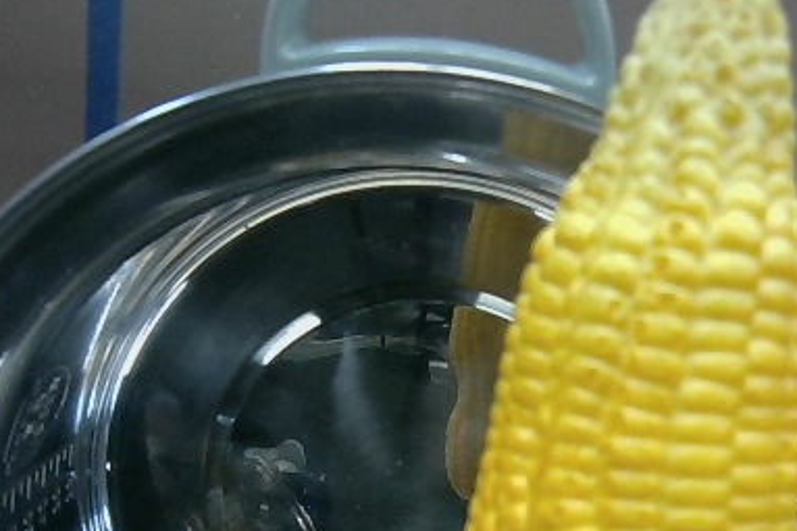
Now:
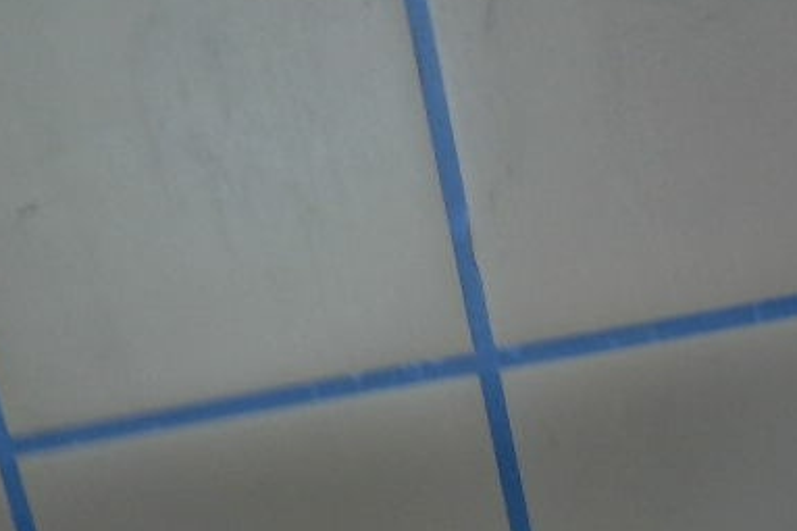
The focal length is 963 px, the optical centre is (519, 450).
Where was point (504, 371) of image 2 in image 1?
out of view
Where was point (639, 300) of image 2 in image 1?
out of view
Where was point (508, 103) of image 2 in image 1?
out of view
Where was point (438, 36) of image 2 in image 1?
out of view
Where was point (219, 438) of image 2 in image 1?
out of view
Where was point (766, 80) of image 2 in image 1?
out of view
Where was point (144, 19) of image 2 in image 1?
out of view
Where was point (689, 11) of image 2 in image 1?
out of view
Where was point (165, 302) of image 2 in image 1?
out of view
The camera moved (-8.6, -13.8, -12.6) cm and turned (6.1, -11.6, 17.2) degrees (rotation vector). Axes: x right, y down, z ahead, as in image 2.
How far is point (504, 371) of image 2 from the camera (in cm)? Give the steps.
In image 1: out of view, so can't triangulate
Depth by eye ≈ 43.4 cm
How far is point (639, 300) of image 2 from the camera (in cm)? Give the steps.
In image 1: out of view, so can't triangulate
Depth by eye ≈ 42.4 cm
